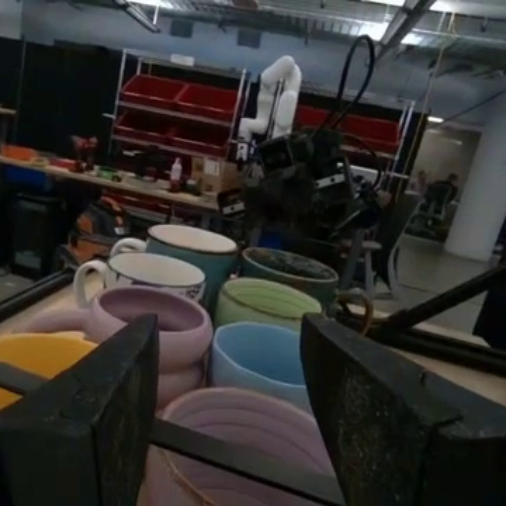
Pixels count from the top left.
Lining up the fingers on the blue mug @ (255, 356) means moving them 1 inch to the right and 5 inches down.
The remaining forward travel before the fingers are even with the white patterned mug @ (132, 267) is 10 inches.
Aligning the TCP with the white patterned mug @ (132, 267) requires a shift to the left.
Relative to the gripper, the lavender mug @ (124, 302) is on the left.
The approach-axis offset between the TCP and the lavender mug @ (124, 302) is 8 inches.
